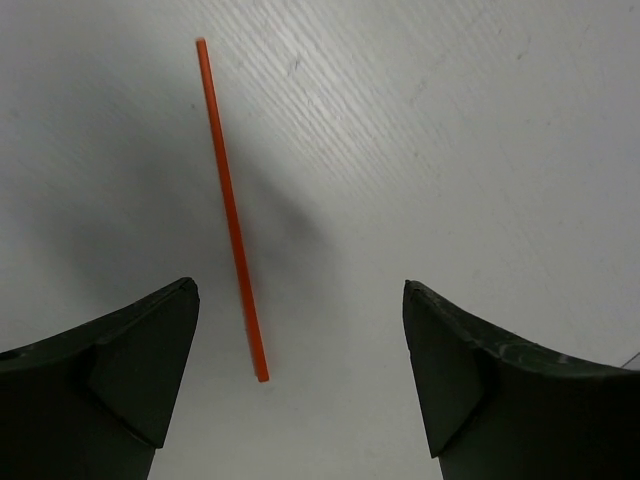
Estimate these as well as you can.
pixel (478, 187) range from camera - 8.9 in.
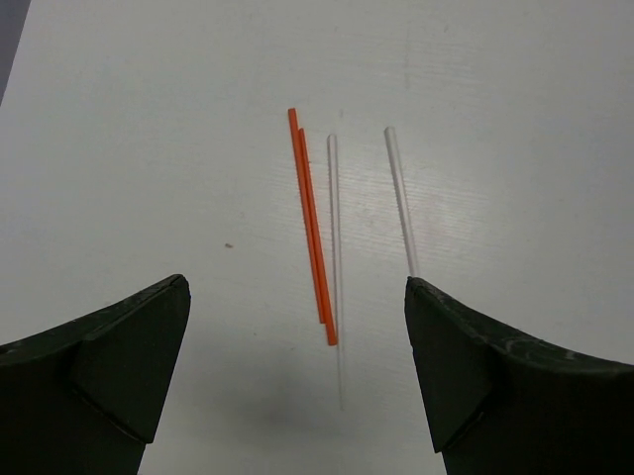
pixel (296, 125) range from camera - 13.5 in.
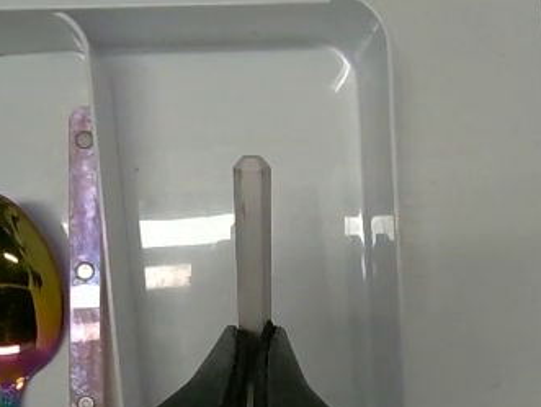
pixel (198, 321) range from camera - 9.2 in.
